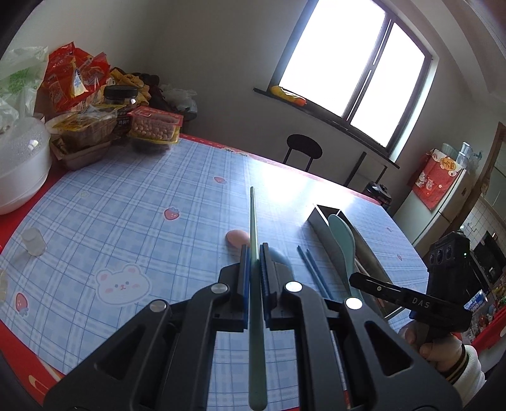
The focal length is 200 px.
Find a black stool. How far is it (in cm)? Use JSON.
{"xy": [304, 149], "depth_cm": 120.0}
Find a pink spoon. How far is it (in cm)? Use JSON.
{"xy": [237, 238], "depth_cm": 29.0}
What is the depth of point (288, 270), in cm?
9.5
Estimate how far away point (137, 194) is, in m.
0.286
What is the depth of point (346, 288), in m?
0.287
